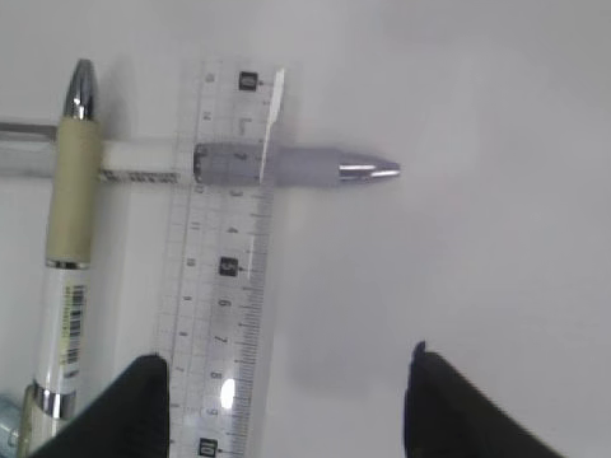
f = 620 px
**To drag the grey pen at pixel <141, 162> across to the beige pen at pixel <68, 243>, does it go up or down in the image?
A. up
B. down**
B

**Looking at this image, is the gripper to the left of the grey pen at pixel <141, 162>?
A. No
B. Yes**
A

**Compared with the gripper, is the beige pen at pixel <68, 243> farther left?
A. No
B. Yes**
B

